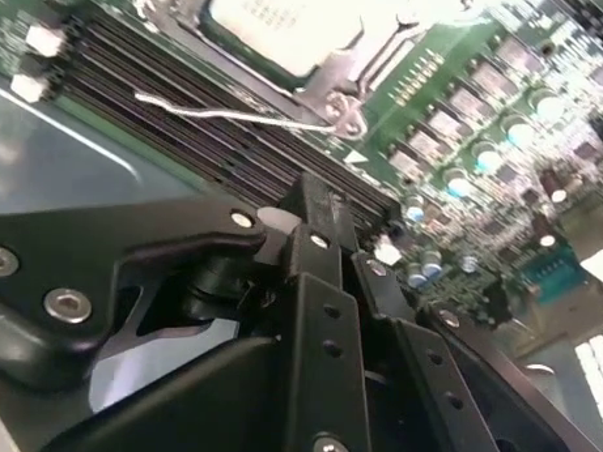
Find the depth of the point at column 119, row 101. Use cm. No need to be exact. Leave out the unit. 20
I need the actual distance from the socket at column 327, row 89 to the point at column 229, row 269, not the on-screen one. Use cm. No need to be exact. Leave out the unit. 10
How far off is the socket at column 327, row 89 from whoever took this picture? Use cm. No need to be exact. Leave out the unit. 18
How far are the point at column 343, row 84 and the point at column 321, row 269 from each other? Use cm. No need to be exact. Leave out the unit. 9
